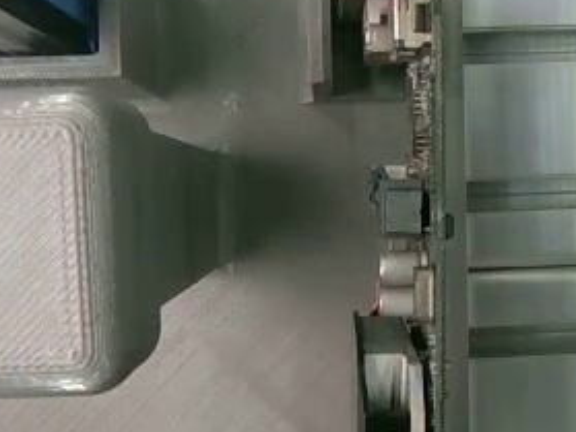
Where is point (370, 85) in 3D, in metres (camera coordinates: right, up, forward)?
(0.021, 0.033, 0.206)

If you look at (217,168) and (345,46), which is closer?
(345,46)

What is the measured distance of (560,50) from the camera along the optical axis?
214mm

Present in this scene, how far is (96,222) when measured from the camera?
7.4 centimetres

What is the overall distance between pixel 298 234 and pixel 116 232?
14.0 cm

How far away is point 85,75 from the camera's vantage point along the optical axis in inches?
7.04

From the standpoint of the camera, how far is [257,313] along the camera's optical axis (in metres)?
0.22

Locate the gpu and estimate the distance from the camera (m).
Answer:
[401,358], 0.140 m

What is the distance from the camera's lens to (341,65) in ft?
0.62

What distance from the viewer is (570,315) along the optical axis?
21.7 centimetres

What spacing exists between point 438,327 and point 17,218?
3.33 inches

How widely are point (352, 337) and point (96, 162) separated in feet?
0.49

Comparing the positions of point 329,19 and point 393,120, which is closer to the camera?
point 329,19

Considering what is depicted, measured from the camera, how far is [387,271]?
144 millimetres

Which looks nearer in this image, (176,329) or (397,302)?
(397,302)

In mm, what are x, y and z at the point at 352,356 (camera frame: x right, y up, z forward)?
(17, -38, 216)

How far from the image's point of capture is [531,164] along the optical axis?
0.709 feet

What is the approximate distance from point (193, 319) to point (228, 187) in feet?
0.12
